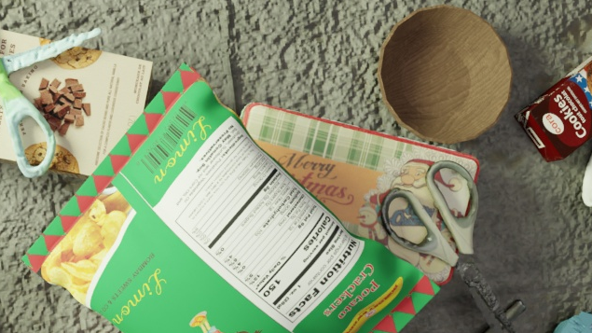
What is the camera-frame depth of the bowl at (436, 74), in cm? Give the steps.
Edge pixels: (444, 5), (444, 144)
Real size across the view ≈ 11.8 cm
Apparent size = 144 - 5 = 139 px
Focal length ≈ 860 px
Distance from the camera = focal length · real size / apparent size = 860 · 11.8 / 139 = 73.0 cm
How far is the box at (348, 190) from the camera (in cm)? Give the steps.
Edge pixels: (241, 113), (478, 176)
Real size across the view ≈ 20.5 cm
Apparent size = √((478 - 241)² + (176 - 113)²) = 245 px
Distance from the camera = focal length · real size / apparent size = 860 · 20.5 / 245 = 72.0 cm
